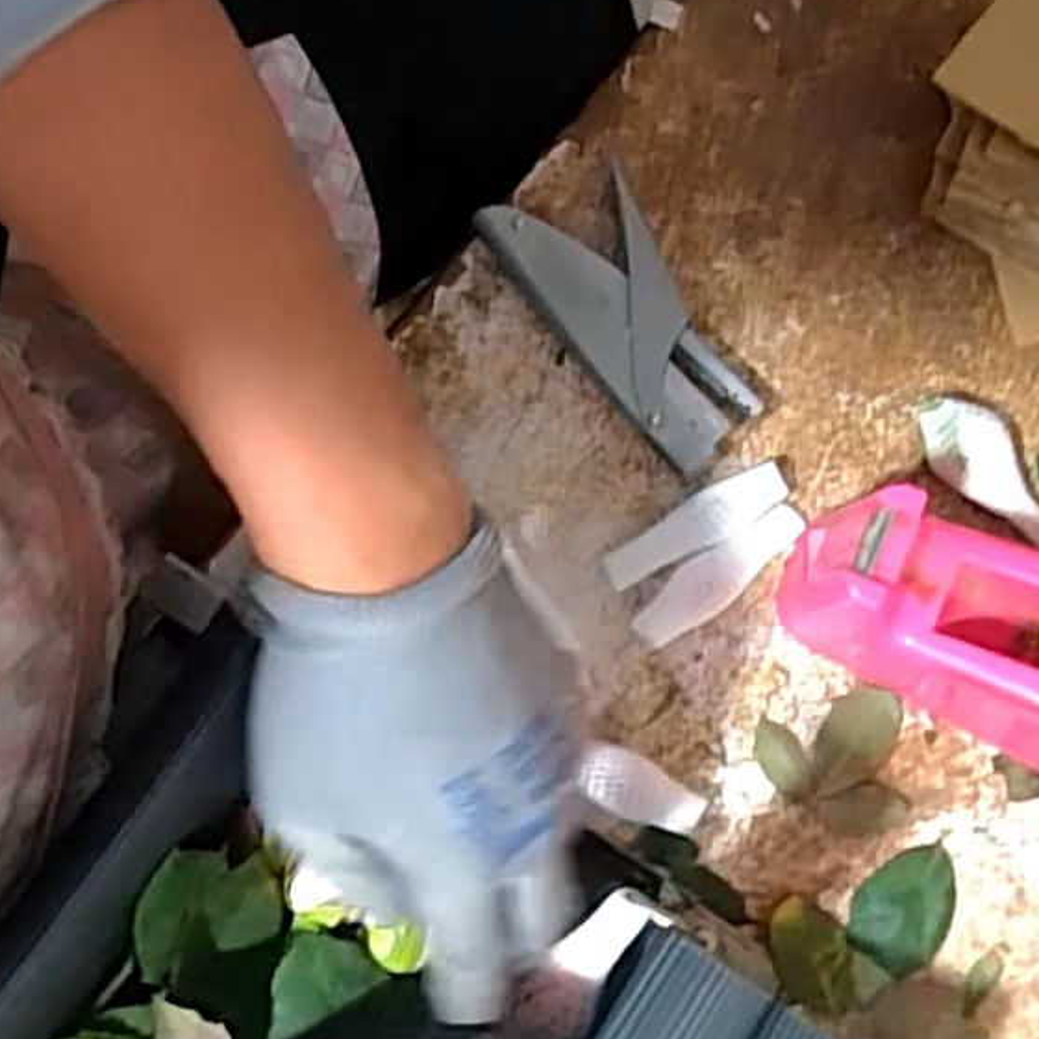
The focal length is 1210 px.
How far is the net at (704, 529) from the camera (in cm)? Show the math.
Edge pixels: (608, 574), (783, 472)
Real span ≈ 9.0 cm
Apparent span = √((783 - 608)² + (574 - 472)²) = 203 px
Depth = focal length × real span / apparent span = 1210 × 9.0 / 203 = 53.6 cm
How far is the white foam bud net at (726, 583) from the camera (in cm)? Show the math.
Edge pixels: (638, 638), (798, 513)
Real span ≈ 8.9 cm
Apparent span = √((798 - 638)² + (638 - 513)²) = 203 px
Depth = focal length × real span / apparent span = 1210 × 8.9 / 203 = 53.0 cm
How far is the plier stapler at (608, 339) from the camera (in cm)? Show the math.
Edge pixels: (512, 206), (693, 482)
Real span ≈ 14.9 cm
Apparent span = √((693 - 512)² + (482 - 206)²) = 330 px
Depth = focal length × real span / apparent span = 1210 × 14.9 / 330 = 54.6 cm
